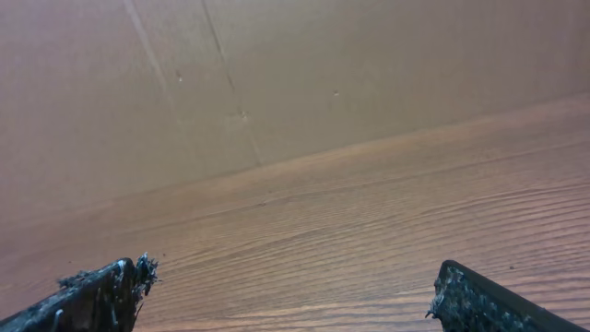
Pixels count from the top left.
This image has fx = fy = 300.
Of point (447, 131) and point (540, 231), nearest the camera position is point (540, 231).
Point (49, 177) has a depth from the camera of 71.9 cm.
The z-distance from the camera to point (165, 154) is 66.6 cm.
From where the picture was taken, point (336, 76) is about 56.5 cm away.
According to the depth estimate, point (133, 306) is 8.7 cm from the camera.
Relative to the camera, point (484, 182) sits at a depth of 39.2 cm.
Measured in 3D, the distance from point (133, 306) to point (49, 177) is 83.2 cm.
